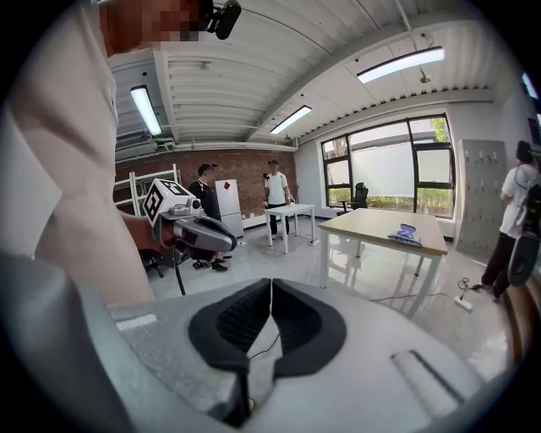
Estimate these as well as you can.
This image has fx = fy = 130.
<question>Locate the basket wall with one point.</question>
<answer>I can't spot any basket wall.</answer>
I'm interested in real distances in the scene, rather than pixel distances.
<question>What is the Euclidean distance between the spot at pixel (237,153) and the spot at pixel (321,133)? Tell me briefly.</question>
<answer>About 265 centimeters.</answer>
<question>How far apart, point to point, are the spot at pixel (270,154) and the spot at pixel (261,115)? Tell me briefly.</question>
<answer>Close to 166 centimeters.</answer>
